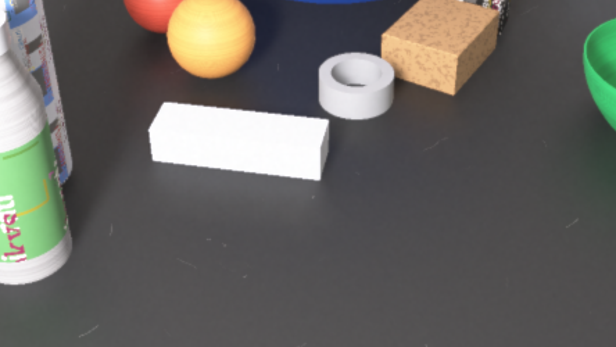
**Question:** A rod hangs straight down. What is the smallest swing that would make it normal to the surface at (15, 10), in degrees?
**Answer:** 90

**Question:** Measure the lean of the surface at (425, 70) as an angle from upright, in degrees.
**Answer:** 0

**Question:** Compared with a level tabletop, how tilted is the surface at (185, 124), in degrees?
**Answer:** 0

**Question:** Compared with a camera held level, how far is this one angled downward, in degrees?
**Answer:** 39

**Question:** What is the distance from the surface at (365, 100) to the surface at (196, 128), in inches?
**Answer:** 4.2

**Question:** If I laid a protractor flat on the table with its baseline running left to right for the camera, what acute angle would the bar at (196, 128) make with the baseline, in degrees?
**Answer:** 11

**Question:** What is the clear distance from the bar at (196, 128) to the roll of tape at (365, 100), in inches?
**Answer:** 1.4

